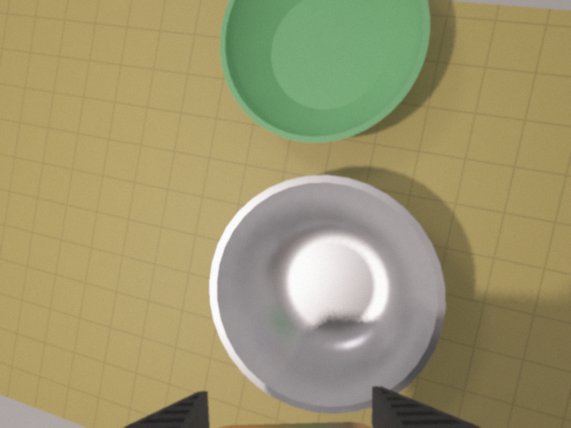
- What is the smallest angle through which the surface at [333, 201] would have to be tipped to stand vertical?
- 38°.
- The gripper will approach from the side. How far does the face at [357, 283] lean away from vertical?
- 90°.
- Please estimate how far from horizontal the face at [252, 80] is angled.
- 49°.
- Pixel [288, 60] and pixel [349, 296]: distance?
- 12 centimeters.
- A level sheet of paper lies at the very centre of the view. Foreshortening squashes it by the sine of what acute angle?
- 74°.
